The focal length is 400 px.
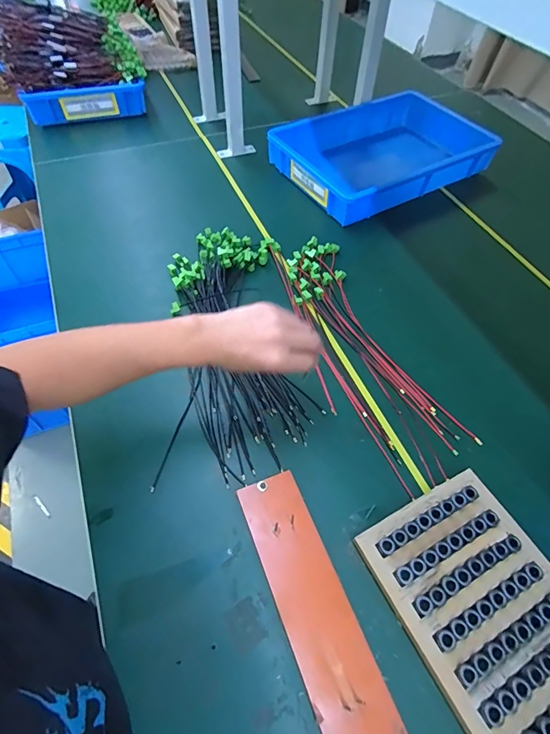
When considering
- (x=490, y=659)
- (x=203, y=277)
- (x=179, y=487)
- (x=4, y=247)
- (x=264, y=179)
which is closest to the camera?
(x=490, y=659)

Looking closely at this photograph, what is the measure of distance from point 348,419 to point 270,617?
0.252 m

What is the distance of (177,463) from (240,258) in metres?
0.370

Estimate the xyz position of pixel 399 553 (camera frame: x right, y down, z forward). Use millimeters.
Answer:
(135, 201, 428)

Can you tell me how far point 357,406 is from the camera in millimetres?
553

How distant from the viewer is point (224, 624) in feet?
1.340

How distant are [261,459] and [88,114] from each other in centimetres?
96.3

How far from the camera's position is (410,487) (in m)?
0.484

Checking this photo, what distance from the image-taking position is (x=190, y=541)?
1.484ft

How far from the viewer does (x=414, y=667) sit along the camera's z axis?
0.393m

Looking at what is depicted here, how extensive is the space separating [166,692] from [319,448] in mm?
295

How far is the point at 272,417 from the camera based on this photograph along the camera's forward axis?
1.777 ft

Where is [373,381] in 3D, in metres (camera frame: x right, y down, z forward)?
(0.143, 0.021, 0.578)

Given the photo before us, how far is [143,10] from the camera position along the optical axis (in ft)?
4.476

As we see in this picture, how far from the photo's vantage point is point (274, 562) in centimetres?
43.9

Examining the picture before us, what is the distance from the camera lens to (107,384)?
1.418ft

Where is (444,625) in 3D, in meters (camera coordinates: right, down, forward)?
(0.165, 0.252, 0.388)

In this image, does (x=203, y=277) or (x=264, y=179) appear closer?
(x=203, y=277)

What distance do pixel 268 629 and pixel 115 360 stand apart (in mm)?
319

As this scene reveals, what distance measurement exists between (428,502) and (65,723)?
381 millimetres

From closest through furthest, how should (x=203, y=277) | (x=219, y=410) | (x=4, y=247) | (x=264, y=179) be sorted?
(x=219, y=410) → (x=203, y=277) → (x=264, y=179) → (x=4, y=247)

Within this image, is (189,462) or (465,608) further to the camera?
(189,462)

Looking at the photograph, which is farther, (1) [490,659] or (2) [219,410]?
(2) [219,410]
